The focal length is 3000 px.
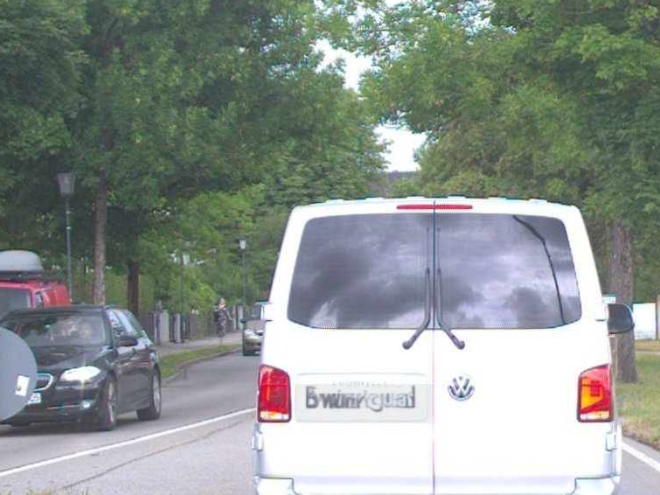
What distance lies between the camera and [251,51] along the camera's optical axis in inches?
2317

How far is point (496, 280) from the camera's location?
564 inches

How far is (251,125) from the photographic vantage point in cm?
5888

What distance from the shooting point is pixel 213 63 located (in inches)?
2319

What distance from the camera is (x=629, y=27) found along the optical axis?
33147mm

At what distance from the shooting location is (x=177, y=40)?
5868 centimetres

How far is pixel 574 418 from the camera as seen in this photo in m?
14.4

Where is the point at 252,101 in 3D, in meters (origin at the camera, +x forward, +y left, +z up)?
(60.55, 1.57, 2.91)

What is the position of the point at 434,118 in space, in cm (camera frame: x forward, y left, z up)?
(4640, -163, 198)

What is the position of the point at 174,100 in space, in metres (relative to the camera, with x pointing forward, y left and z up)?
(57.56, 2.97, 2.79)

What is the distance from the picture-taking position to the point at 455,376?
1444 centimetres

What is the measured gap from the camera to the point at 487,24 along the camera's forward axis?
4446 cm
